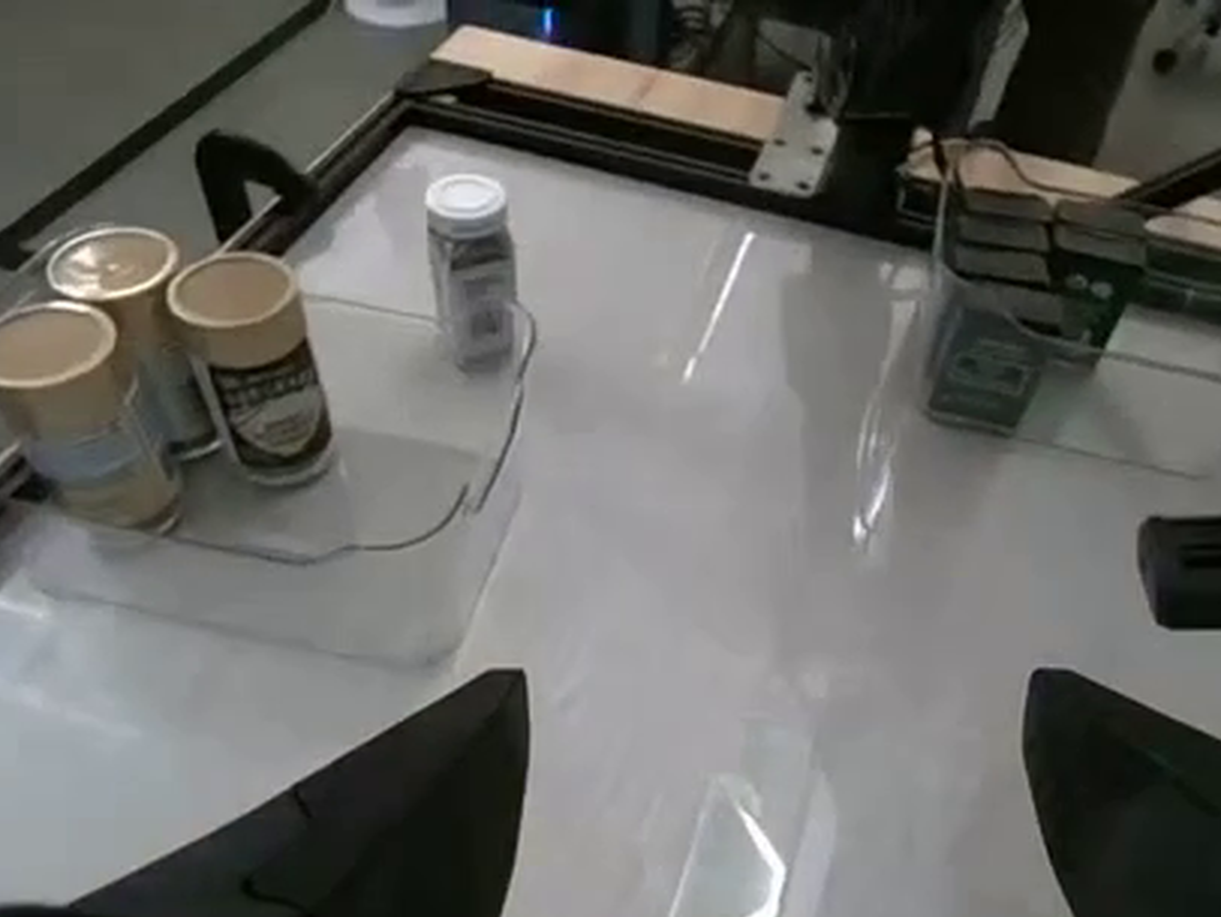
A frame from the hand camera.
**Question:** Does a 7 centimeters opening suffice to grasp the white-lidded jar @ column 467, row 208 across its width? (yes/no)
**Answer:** Yes.

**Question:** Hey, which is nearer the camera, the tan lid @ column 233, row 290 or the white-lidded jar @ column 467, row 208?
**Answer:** tan lid

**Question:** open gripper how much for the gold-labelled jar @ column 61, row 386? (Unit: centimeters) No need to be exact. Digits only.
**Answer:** 5

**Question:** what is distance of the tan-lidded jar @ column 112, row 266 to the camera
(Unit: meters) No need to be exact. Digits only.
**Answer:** 0.46

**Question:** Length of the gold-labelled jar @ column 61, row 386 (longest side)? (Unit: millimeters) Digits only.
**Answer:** 108

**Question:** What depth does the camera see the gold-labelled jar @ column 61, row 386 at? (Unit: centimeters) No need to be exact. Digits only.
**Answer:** 42

